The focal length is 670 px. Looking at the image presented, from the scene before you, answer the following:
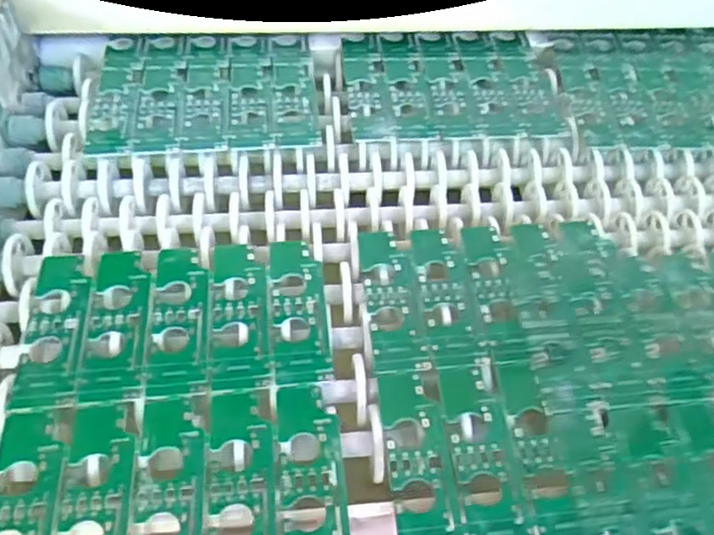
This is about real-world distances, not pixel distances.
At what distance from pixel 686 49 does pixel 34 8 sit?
1.875 ft

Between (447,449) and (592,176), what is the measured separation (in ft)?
0.888

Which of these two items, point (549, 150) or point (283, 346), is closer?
point (283, 346)

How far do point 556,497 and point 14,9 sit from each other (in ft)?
1.759

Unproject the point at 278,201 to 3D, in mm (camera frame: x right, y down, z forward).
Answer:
(-56, -48, 485)

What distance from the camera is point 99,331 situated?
0.390 meters

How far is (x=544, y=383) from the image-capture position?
373 mm

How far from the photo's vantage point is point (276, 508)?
1.072 ft

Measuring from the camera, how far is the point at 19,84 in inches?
21.94

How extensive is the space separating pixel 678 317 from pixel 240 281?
26.9 centimetres

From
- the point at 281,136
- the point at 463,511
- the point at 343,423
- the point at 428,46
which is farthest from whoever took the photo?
the point at 428,46

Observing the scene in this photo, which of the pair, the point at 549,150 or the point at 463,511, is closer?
the point at 463,511

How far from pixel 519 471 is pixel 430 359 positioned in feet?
0.254

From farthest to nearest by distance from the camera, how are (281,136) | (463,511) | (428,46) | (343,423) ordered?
(428,46) → (281,136) → (343,423) → (463,511)

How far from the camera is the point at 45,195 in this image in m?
0.483

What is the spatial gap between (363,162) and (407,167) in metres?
0.037

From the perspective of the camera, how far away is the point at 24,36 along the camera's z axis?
58.4cm

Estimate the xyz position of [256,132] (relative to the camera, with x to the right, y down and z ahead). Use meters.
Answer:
(-0.075, -0.101, 0.508)

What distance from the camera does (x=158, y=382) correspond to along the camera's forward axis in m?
0.369

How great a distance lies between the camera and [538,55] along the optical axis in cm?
59.5

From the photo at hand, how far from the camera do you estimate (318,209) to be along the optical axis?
0.479 meters

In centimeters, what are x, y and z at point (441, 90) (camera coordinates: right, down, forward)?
(7.0, -14.6, 55.3)

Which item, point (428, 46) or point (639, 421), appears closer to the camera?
point (639, 421)
